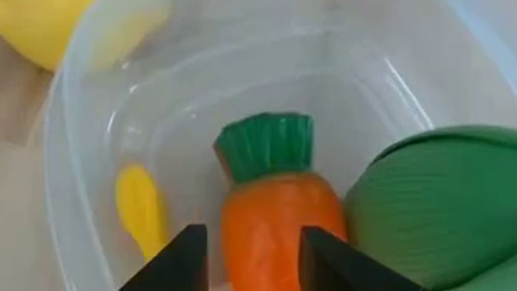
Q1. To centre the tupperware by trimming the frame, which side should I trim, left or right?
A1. left

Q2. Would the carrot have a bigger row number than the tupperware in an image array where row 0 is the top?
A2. yes

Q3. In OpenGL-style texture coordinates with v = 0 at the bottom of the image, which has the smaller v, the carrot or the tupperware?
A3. the carrot

